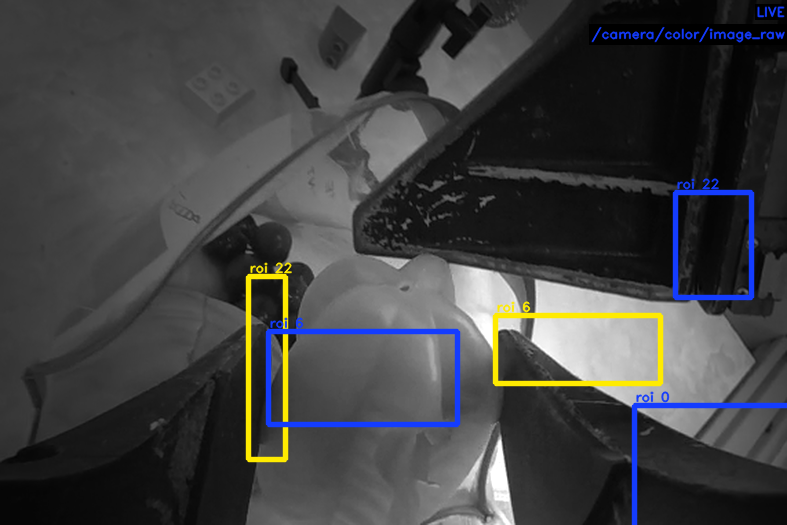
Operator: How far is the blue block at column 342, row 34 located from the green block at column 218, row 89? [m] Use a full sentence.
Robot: The blue block at column 342, row 34 and the green block at column 218, row 89 sit about 0.122 m from each other.
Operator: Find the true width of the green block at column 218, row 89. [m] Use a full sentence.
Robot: The breadth of the green block at column 218, row 89 is about 0.043 m.
